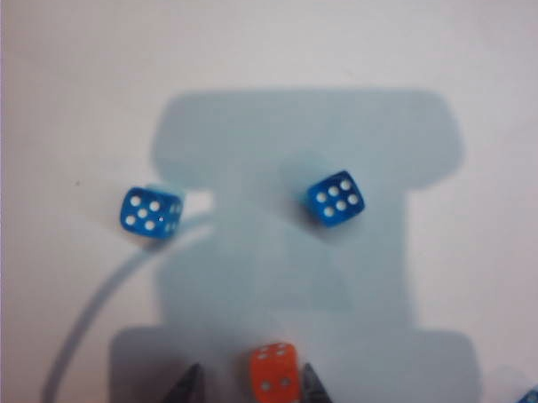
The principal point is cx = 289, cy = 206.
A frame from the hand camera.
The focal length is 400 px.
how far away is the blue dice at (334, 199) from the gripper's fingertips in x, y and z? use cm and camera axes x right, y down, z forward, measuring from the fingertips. 2.0, -3.9, 0.5
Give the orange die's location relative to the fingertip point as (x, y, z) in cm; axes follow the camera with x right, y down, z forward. 0.6, 0.6, 0.6
